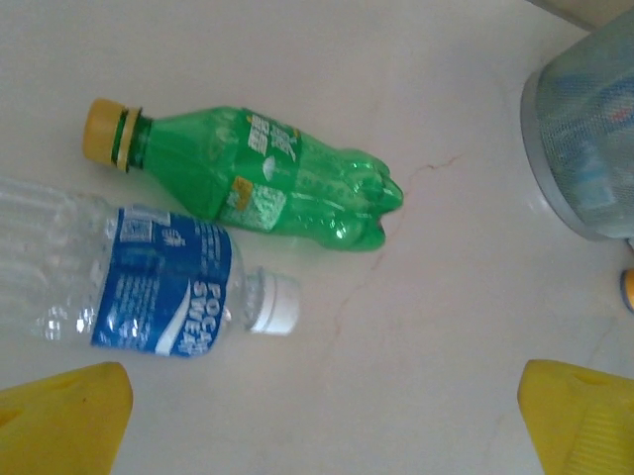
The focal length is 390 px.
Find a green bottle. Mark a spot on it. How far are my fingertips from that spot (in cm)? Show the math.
Where the fingertips would meet: at (324, 381), depth ~ 9.4 cm
Green bottle: at (241, 168), depth ~ 18.0 cm
Forward = object depth - fingertip depth = 18.0 - 9.4 = 8.6 cm
Right of the fingertips ~ -3.7 cm
Down from the fingertips ~ -6.6 cm
Distance = sqrt(forward**2 + right**2 + down**2) = sqrt(8.6**2 + (-3.7)**2 + (-6.6)**2) = 11.5 cm
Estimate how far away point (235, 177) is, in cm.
18.0
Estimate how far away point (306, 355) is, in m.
0.238
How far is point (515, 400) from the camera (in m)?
0.319
